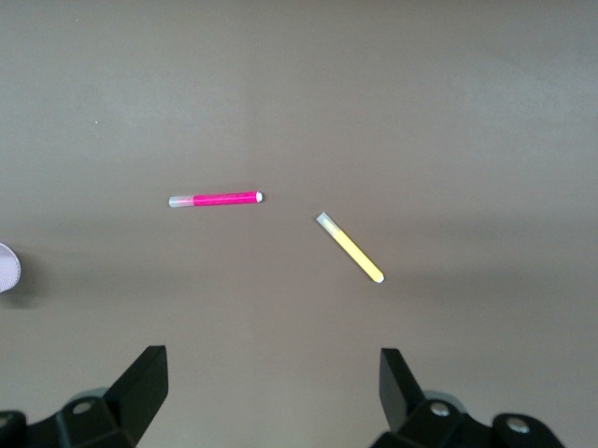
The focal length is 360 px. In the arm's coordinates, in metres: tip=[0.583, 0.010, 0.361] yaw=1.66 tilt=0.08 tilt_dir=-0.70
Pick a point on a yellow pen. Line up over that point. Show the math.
Yellow pen: pixel (324, 219)
Going straight down, the gripper lands at: (306, 222)
Offset right in the picture ≈ 0.027 m
Offset up in the picture ≈ 0.005 m
Picture right, in the arm's axes = (cos(yaw), sin(yaw)) = (cos(1.66), sin(1.66)) = (-0.089, 0.996)
Picture up, in the arm's axes = (-sin(yaw), cos(yaw)) = (-0.996, -0.089)
Move = offset right · picture right + offset up · picture up = 0.027 · (-0.089, 0.996) + 0.005 · (-0.996, -0.089) = (-0.007, 0.026) m
New position = tip + move = (0.583, 0.010) + (-0.007, 0.026) = (0.576, 0.036) m
Distance to move = √((-0.007)² + 0.026²) = 0.027 m
Lined up already (within 0.02 m)? 0.027 ≥ 0.02, so no
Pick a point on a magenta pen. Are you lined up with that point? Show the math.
Magenta pen: pixel (246, 196)
Going straight down, the gripper lands at: (306, 222)
Offset right in the picture ≈ -0.085 m
Offset up in the picture ≈ 0.040 m
Picture right, in the arm's axes = (cos(yaw), sin(yaw)) = (cos(1.66), sin(1.66)) = (-0.089, 0.996)
Picture up, in the arm's axes = (-sin(yaw), cos(yaw)) = (-0.996, -0.089)
Move = offset right · picture right + offset up · picture up = -0.085 · (-0.089, 0.996) + 0.040 · (-0.996, -0.089) = (-0.032, -0.088) m
New position = tip + move = (0.583, 0.010) + (-0.032, -0.088) = (0.551, -0.078) m
Distance to move = √((-0.032)² + (-0.088)²) = 0.094 m
Lined up (within 0.02 m)? 0.094 ≥ 0.02, so no
